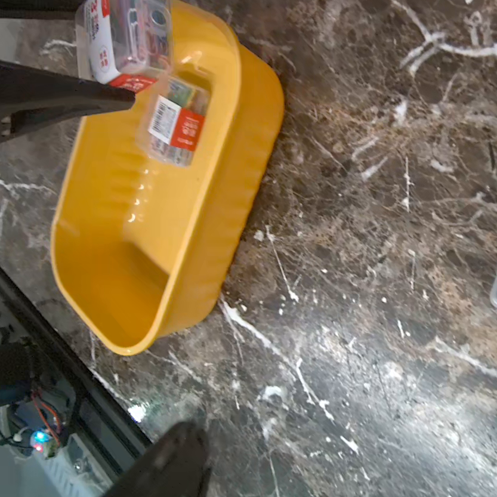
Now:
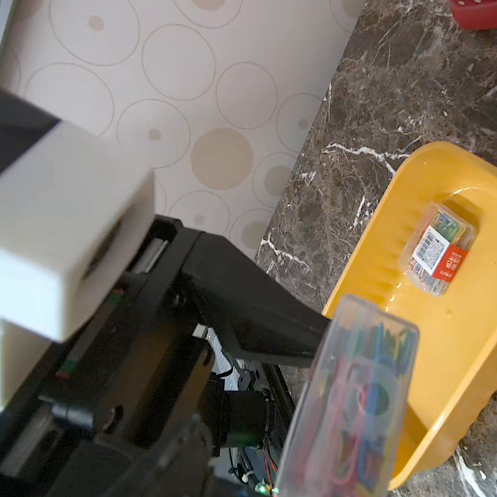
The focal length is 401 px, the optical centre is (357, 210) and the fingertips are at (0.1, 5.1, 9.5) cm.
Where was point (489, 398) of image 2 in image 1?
[237, 238]
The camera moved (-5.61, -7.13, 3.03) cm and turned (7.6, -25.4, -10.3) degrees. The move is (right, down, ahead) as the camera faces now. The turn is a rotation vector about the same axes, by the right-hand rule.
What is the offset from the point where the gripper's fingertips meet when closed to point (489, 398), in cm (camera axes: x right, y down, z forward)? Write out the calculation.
In image 1: (237, 238)
Lens distortion: small, but non-square pixels can throw off triangulation
Depth by eye ≈ 30.2 cm
Right of the camera ≈ 10.0 cm
Down from the camera ≈ 13.2 cm
Offset = (right, down, depth) - fingertips = (10.0, 13.2, 30.2) - (0.1, 5.1, 9.5) = (9.9, 8.1, 20.7) cm
Between the fingers? no
